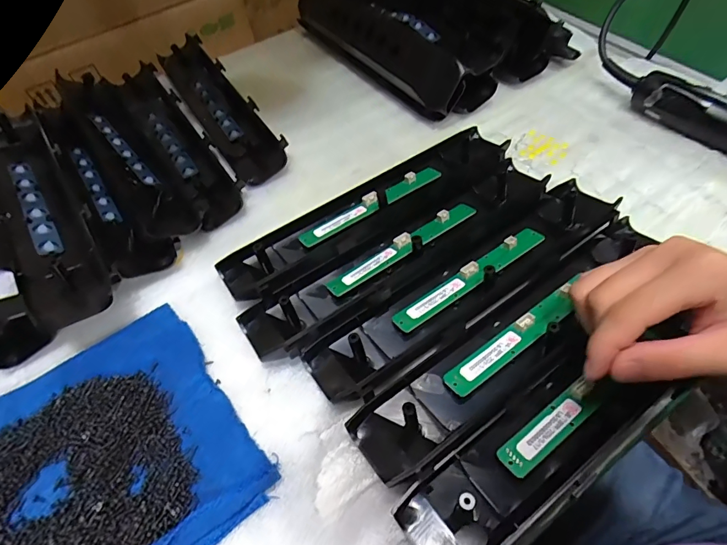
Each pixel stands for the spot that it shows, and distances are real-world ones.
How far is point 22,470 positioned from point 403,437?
23.4 centimetres

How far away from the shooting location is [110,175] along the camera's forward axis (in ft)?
1.222

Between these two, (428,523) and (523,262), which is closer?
(428,523)

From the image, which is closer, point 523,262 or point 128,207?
point 523,262

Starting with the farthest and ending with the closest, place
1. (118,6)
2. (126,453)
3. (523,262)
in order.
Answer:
(118,6) > (523,262) > (126,453)

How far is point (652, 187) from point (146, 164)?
0.456 metres

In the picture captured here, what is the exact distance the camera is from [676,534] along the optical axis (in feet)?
1.226

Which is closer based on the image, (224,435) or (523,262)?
(224,435)

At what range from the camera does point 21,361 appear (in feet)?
0.986

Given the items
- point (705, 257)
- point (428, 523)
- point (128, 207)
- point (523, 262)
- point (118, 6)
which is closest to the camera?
point (705, 257)

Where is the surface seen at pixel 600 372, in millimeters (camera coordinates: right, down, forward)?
(126, 54, 225)

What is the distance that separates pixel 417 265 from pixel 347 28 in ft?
1.029

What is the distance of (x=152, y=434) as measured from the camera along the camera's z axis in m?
0.267

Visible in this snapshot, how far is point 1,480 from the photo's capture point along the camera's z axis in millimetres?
252

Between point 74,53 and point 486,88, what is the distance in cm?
82.3

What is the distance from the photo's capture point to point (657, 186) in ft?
1.196

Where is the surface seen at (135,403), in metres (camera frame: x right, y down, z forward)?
(-0.148, 0.085, 0.274)

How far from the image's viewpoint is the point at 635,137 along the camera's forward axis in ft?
1.331

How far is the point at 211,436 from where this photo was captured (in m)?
0.269

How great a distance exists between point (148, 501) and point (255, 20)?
1.084 metres

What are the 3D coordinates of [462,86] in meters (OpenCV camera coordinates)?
(0.094, -0.176, 0.400)

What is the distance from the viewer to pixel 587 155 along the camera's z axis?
1.279ft

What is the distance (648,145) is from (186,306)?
43.6 cm
